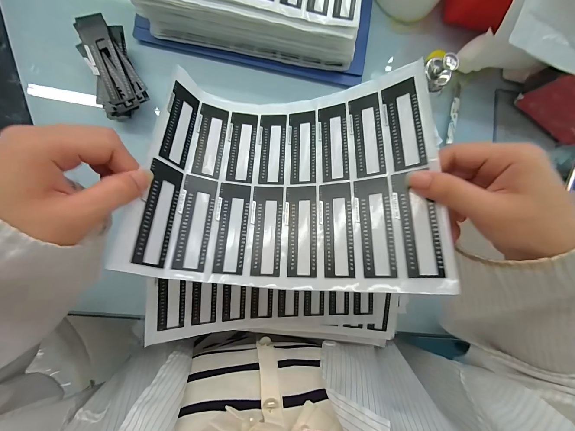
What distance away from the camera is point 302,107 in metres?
0.28

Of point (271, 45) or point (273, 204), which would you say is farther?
point (271, 45)

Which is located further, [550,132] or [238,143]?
[550,132]

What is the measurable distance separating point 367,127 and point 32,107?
400 millimetres

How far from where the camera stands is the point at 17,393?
0.772 feet

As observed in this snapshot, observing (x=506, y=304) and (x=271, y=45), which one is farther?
(x=271, y=45)

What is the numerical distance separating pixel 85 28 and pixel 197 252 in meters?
0.29

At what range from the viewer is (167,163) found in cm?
21.5

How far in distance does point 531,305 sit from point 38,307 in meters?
0.38

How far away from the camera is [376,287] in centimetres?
19.9

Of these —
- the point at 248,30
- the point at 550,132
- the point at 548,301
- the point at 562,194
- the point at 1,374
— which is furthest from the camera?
the point at 550,132

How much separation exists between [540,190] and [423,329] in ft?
0.81

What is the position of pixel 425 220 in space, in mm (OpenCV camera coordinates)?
(109, 4, 194)

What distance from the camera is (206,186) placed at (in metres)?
0.23

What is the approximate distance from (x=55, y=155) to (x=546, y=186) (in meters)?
0.30

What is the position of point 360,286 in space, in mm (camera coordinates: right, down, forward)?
(60, 58, 202)

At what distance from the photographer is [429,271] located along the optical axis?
18.4 cm

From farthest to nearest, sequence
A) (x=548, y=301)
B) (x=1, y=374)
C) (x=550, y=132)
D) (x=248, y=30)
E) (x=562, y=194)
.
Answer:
(x=550, y=132)
(x=248, y=30)
(x=1, y=374)
(x=548, y=301)
(x=562, y=194)

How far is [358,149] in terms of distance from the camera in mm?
237

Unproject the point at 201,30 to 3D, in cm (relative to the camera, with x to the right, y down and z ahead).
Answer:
(-11.1, -24.0, 31.8)

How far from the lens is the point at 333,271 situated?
21.1 cm

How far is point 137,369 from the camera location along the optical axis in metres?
0.28

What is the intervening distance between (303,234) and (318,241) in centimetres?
1.5
